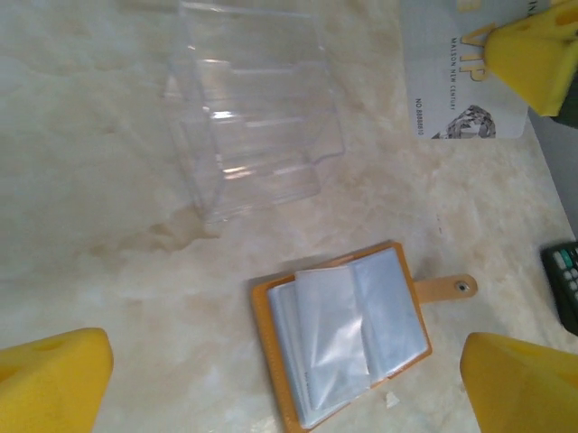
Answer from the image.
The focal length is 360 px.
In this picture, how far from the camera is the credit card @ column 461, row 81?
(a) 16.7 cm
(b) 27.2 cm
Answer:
a
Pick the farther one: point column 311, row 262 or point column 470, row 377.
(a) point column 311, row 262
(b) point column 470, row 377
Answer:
a
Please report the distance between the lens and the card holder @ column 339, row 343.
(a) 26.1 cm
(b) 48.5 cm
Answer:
a
